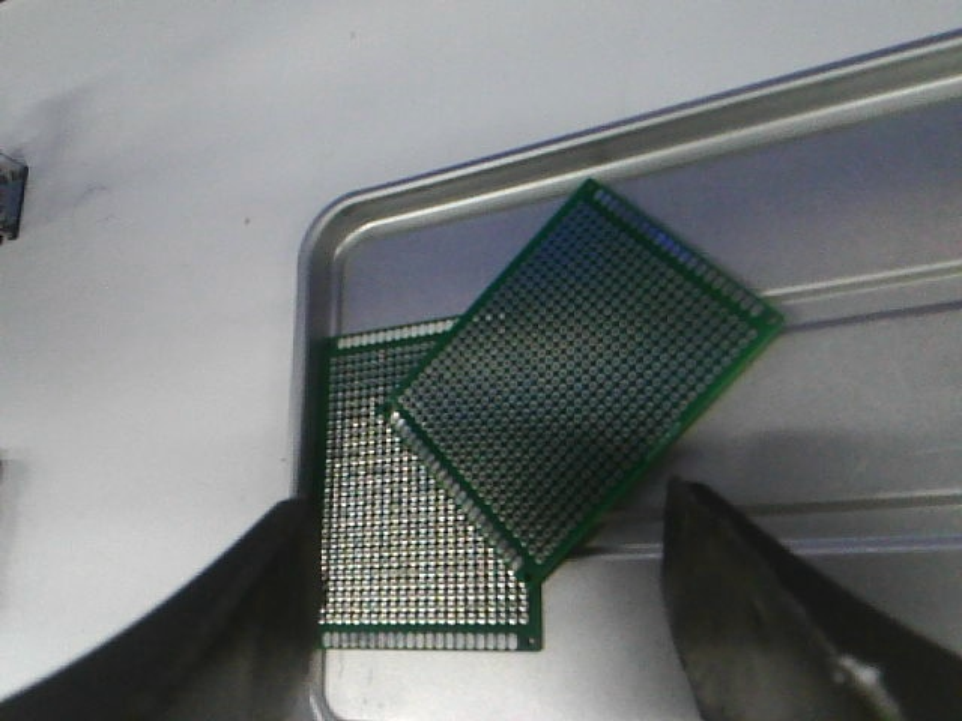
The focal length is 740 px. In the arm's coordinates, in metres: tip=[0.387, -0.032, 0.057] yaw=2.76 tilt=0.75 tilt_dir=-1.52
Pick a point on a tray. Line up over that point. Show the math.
Tray: at (816, 181)
Going straight down, the gripper lands at: (581, 555)
Gap right in the image ≈ 0.059 m
Gap up in the image ≈ 0.080 m
Image right, in the arm's axes = (cos(yaw), sin(yaw)) = (cos(2.76), sin(2.76)) = (-0.928, 0.372)
Image up, in the arm's axes = (-sin(yaw), cos(yaw)) = (-0.372, -0.928)
Move = gap right × image right + gap up × image up = 0.059 × (-0.928, 0.372) + 0.080 × (-0.372, -0.928) = (-0.085, -0.052) m
New position = tip + move = (0.387, -0.032) + (-0.085, -0.052) = (0.302, -0.084) m
Distance to move = √((-0.085)² + (-0.052)²) = 0.100 m
Lined up before the move (within 0.02 m)? 0.100 ≥ 0.02, so no
